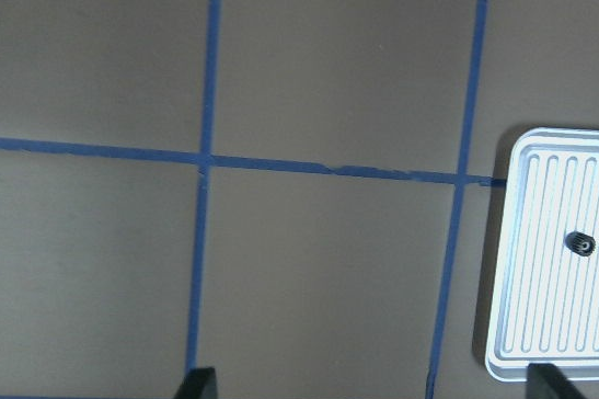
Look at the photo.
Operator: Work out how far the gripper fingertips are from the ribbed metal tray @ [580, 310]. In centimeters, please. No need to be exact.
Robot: 41 cm
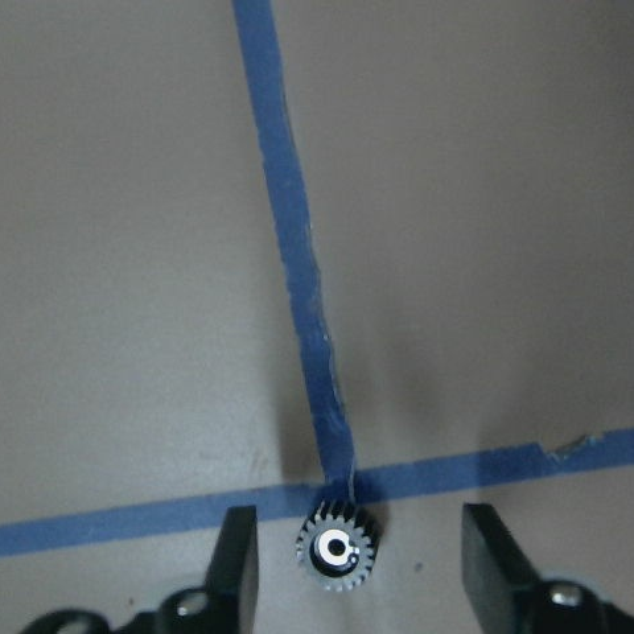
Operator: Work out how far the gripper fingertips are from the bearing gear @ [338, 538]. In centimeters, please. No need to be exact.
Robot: 1 cm
